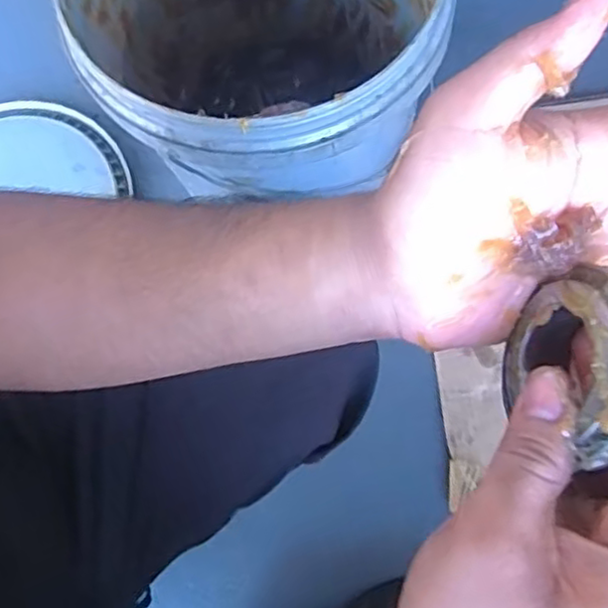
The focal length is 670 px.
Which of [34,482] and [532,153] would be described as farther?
[34,482]

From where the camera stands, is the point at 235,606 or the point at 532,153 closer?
the point at 532,153

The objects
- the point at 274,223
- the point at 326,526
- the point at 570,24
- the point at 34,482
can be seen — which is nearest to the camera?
the point at 570,24

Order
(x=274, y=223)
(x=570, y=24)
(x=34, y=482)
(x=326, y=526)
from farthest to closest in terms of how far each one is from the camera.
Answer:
(x=326, y=526) → (x=34, y=482) → (x=274, y=223) → (x=570, y=24)

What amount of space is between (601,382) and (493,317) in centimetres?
5.0

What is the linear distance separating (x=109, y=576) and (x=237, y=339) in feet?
0.817

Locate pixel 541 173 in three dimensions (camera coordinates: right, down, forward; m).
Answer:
(0.082, -0.045, 0.220)

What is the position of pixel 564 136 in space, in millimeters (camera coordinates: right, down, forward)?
(91, -58, 221)

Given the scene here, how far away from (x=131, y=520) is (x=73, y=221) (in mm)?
252

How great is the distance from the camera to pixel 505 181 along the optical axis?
0.215 m

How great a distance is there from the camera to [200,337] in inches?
10.98

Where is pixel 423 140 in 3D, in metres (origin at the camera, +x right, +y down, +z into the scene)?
(0.039, -0.053, 0.210)

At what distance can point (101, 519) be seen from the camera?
0.449 m

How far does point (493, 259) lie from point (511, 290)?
0.022m

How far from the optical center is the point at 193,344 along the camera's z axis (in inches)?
11.16

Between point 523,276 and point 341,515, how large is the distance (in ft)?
1.793

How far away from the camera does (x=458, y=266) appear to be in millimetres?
225

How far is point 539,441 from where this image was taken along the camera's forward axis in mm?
214

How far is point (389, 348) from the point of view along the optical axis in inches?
29.73

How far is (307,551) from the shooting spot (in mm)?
744

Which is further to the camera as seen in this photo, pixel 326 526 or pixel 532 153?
pixel 326 526

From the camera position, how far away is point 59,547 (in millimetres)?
406

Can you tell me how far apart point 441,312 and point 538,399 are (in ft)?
0.145
